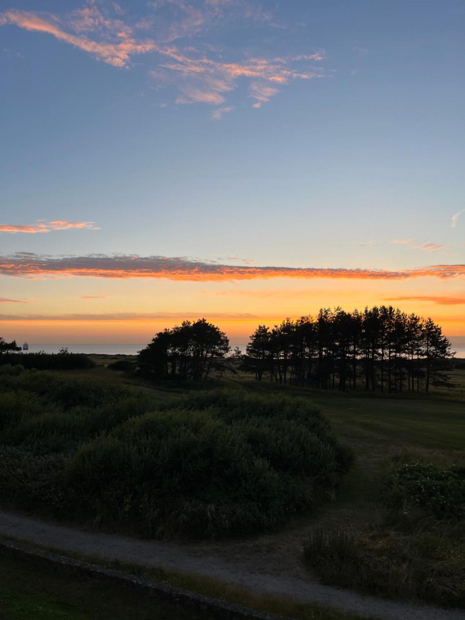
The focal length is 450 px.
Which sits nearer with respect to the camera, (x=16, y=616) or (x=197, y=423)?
(x=16, y=616)

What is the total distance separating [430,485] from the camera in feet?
39.5

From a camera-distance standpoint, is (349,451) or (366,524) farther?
(349,451)

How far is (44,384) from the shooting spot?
24.4 meters

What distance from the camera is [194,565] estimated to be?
8672 millimetres

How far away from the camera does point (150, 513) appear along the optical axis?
33.5 feet

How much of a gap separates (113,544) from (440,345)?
58.1 metres

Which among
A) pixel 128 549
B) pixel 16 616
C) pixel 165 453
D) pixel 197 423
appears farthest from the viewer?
pixel 197 423

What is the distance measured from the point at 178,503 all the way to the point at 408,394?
45.5 m

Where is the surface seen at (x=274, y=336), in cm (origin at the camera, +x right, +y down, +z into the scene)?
(613, 382, 6531)

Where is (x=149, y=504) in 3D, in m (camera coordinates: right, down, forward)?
(-1.95, 4.56, 10.46)

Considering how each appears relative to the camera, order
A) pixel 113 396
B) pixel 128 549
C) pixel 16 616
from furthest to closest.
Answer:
pixel 113 396, pixel 128 549, pixel 16 616

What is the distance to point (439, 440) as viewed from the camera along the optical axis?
19.4m

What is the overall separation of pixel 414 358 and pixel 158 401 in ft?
169

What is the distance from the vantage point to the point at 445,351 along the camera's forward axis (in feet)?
194

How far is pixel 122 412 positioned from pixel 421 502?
10954mm

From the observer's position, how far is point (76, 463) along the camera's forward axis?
457 inches

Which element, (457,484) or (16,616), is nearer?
(16,616)

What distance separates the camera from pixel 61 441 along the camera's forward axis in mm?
14672

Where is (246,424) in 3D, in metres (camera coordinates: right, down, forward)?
(0.49, 4.03, 15.80)

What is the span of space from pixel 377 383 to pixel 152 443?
62313 mm

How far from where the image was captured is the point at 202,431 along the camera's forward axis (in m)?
13.0

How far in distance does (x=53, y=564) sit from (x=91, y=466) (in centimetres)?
369
